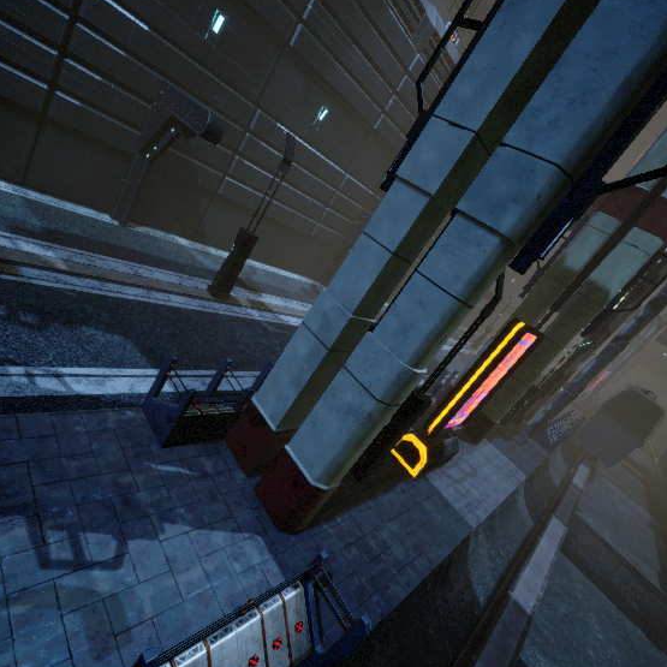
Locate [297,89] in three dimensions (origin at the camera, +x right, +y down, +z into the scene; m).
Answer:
(-1.47, -9.78, 15.36)

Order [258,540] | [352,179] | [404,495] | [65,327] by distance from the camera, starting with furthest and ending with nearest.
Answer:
[352,179]
[404,495]
[65,327]
[258,540]

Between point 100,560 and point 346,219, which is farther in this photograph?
point 346,219

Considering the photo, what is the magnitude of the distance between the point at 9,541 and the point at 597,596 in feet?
53.9

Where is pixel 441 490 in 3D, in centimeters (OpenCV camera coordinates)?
(296, 433, 1069)

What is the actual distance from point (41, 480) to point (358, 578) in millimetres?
5111

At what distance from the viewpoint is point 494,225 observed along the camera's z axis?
15.6 feet

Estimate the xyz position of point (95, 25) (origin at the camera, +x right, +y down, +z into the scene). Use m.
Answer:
(-6.61, -8.53, 10.46)

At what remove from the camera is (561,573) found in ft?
42.3

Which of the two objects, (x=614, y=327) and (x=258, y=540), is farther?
(x=614, y=327)

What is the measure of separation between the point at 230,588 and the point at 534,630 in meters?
8.82

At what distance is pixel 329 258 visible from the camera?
23.0m

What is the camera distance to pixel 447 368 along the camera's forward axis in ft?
76.4

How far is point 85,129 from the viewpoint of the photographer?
11706 millimetres

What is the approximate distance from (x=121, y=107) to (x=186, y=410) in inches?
433

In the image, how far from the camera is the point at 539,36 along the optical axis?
465 cm

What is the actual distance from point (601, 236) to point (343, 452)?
12.6 meters

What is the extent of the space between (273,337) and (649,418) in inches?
949

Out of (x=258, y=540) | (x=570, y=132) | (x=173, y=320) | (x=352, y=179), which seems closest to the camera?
(x=570, y=132)

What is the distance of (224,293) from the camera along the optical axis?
42.3 ft

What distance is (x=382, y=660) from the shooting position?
20.7 feet

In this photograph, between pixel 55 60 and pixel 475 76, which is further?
pixel 55 60

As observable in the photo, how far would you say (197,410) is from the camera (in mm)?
6677
